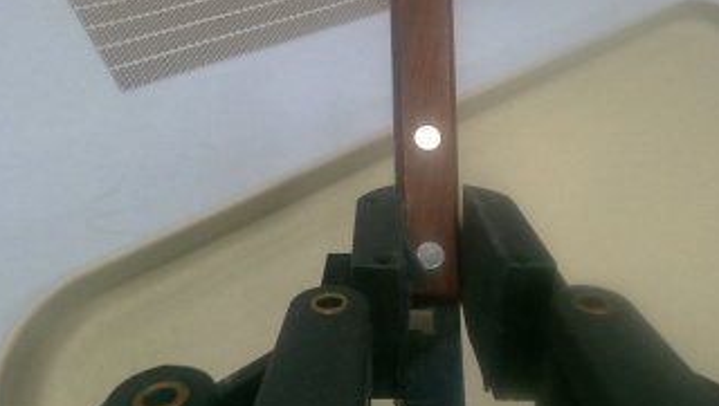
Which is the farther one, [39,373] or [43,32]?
[43,32]

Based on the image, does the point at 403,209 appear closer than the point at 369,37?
Yes

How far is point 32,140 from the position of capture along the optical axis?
17.9 cm

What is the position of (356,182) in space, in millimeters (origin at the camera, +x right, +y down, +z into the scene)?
(-1, -8, 184)

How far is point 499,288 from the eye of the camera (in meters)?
0.076

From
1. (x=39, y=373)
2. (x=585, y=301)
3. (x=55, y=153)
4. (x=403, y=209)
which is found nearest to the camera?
(x=585, y=301)

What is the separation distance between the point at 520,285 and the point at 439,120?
4.1 centimetres

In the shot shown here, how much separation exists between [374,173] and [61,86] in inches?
4.93

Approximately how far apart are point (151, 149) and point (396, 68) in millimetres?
118

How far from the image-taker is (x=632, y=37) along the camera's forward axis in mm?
255

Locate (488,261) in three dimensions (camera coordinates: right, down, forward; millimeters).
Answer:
(22, 10, 82)

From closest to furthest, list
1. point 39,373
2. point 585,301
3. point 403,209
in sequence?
point 585,301
point 403,209
point 39,373

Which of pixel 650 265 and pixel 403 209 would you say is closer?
pixel 403 209

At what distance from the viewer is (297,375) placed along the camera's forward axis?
0.059m

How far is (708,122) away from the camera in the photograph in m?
0.235

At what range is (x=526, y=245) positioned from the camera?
0.260 ft

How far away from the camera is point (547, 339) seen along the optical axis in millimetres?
74

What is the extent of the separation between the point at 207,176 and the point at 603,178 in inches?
6.42

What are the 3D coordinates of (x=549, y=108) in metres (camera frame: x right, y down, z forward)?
(0.089, -0.044, 0.224)

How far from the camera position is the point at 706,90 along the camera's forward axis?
9.73 inches

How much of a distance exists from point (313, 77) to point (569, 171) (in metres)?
0.118

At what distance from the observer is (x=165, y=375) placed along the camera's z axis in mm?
65

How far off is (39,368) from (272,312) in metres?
0.064
